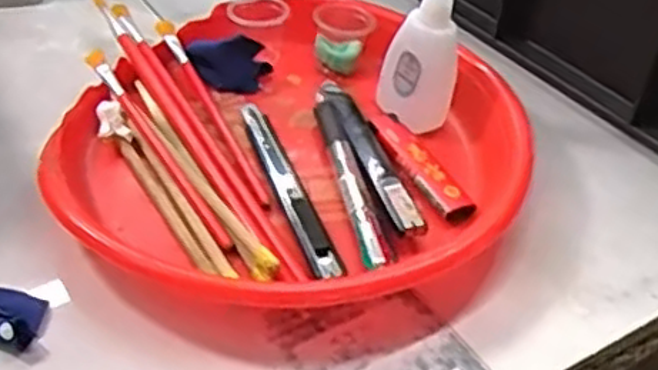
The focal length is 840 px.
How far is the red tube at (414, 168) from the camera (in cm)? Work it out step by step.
Edge pixels: (373, 114), (466, 218)
Physical span ≈ 7.5 cm
Span in the image = √((466 - 373)² + (218 - 114)²) = 140 px
Distance = focal length · physical span / span in the image = 840 · 7.5 / 140 = 45.0 cm
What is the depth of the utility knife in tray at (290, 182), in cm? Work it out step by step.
Edge pixels: (246, 103), (332, 278)
Physical span ≈ 10.2 cm
Span in the image = √((332 - 246)² + (278 - 103)²) = 195 px
Distance = focal length · physical span / span in the image = 840 · 10.2 / 195 = 43.9 cm
